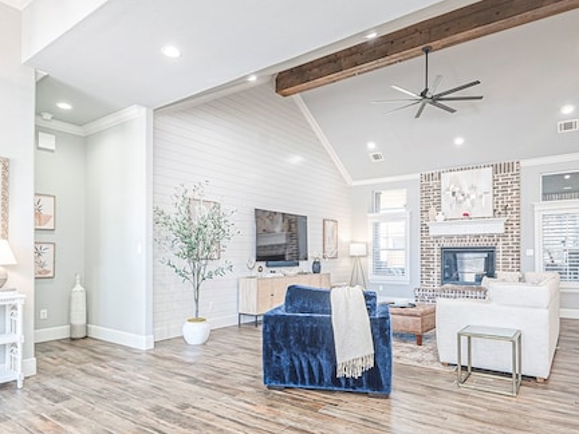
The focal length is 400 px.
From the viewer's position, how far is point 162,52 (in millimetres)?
3938

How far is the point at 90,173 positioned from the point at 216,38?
11.6 feet

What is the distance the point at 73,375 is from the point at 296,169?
18.5 ft

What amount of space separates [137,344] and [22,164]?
99.2 inches

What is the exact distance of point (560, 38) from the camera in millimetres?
5685

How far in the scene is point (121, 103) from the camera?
17.4ft

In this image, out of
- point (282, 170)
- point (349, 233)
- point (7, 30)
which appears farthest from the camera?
point (349, 233)

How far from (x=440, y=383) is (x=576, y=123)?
232 inches

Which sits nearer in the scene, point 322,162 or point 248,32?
point 248,32

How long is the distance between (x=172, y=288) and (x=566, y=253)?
23.8 feet

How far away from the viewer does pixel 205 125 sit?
21.1 feet

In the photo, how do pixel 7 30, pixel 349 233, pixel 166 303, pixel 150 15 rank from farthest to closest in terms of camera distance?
pixel 349 233 → pixel 166 303 → pixel 7 30 → pixel 150 15

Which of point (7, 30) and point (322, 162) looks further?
point (322, 162)

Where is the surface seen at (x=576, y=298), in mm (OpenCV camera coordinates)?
(5442, 1542, 7265)

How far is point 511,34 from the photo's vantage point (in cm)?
578

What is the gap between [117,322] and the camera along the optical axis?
549 cm

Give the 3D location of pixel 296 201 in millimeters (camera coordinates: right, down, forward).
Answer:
(162, -301, 8306)

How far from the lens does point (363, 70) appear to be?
20.1 ft

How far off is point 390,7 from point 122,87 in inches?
124

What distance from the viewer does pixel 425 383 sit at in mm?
3599

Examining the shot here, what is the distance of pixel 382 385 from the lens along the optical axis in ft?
10.8

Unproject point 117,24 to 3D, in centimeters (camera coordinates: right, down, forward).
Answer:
(-143, -159, 346)

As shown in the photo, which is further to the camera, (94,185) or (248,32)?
(94,185)
